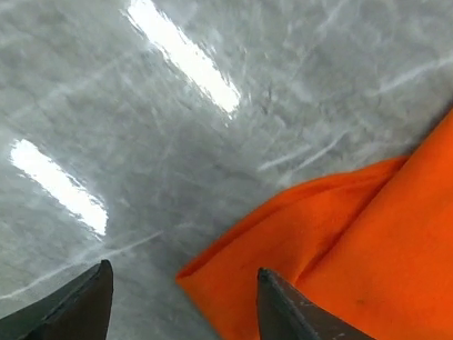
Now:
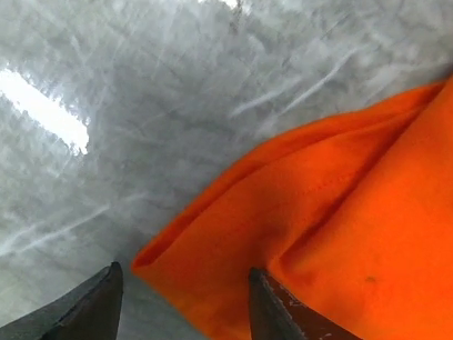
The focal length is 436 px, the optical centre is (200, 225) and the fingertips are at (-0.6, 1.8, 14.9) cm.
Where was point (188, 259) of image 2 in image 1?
[219, 277]
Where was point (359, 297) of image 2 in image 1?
[351, 315]
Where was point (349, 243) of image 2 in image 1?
[343, 272]
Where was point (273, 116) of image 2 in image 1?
[289, 172]
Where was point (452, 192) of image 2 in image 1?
[421, 236]
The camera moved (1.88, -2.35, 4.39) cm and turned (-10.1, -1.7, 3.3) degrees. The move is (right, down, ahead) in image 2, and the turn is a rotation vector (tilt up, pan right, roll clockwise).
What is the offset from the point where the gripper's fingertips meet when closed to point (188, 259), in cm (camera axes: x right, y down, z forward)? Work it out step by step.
In image 1: (219, 277)
Lens distortion: small
With the camera's turn undone = (219, 277) rotated by (10.1, 1.7, -3.3) degrees = (233, 198)
Disparity in y = 198 - 259 = -61 px
Pixels from centre = 198 - 225 = -27 px
Depth = (focal length · move down - pixels from centre · move ahead) / disparity = (436 · (-2.35) - (-27) · 4.39) / (-61) = (-1024.6 - (-118.53)) / (-61) = -906.07 / (-61) = 14.9 cm
Right of the camera = (x - centre x) · depth / focal length = (188 - 200) · 14.9 / 436 = -0.4 cm
Down from the camera = (y - centre y) · depth / focal length = (259 - 225) · 14.9 / 436 = 1.2 cm
Offset = (right, down, depth) - fingertips = (-0.4, 1.2, 14.9) - (-0.6, 1.8, 14.9) = (0.2, -0.6, 0.0) cm
Between the fingers? yes
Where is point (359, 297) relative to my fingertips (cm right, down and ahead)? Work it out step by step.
In image 1: (351, 315)
Lens distortion: small
With the camera's turn undone = (351, 315) rotated by (10.1, 1.7, -3.3) degrees = (365, 228)
Disparity in y = 228 - 297 = -69 px
Pixels from centre = 228 - 225 = 3 px
Depth = (focal length · move down - pixels from centre · move ahead) / disparity = (436 · (-2.35) - 3 · 4.39) / (-69) = (-1024.6 - 13.17) / (-69) = -1037.77 / (-69) = 15.0 cm
Right of the camera = (x - centre x) · depth / focal length = (359 - 200) · 15.0 / 436 = 5.5 cm
Down from the camera = (y - centre y) · depth / focal length = (297 - 225) · 15.0 / 436 = 2.5 cm
Offset = (right, down, depth) - fingertips = (5.5, 2.5, 15.0) - (-0.6, 1.8, 14.9) = (6.1, 0.7, 0.1) cm
Between the fingers? no
